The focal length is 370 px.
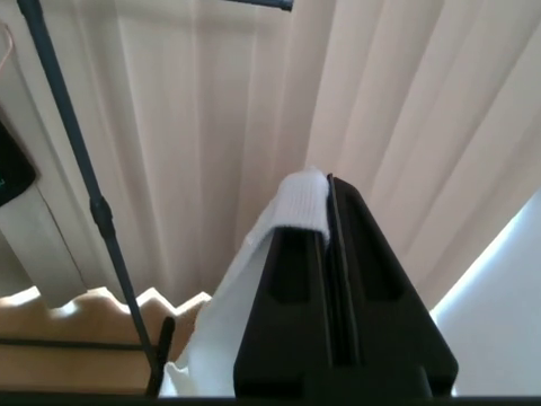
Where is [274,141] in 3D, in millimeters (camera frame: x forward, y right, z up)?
(899, 11, 149)

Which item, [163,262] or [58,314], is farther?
[58,314]

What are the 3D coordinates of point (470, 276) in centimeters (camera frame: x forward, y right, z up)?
(119.1, 66.8, -24.6)

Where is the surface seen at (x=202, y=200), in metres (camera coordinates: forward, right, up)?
(1.104, -0.198, 0.008)

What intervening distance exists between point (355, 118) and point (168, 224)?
612 millimetres

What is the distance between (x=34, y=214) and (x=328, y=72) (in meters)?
0.900

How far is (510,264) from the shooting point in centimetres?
102.1

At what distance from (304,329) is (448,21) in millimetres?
737

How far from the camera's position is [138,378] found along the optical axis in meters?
1.263

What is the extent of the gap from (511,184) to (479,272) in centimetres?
36.8

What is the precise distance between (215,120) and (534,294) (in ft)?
3.024

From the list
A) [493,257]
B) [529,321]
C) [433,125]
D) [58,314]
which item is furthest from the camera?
[58,314]

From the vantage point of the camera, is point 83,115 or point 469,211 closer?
point 83,115

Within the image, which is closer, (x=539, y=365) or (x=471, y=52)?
(x=471, y=52)

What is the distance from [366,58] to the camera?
710mm

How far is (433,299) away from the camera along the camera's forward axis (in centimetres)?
131.3

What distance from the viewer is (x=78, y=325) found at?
4.502ft

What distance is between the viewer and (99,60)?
795mm

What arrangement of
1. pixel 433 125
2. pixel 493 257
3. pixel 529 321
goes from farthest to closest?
pixel 493 257 > pixel 529 321 > pixel 433 125

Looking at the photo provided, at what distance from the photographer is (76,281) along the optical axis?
1.346 m

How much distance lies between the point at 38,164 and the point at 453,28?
1.021 meters

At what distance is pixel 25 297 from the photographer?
1428mm

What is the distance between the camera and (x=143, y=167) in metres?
0.909
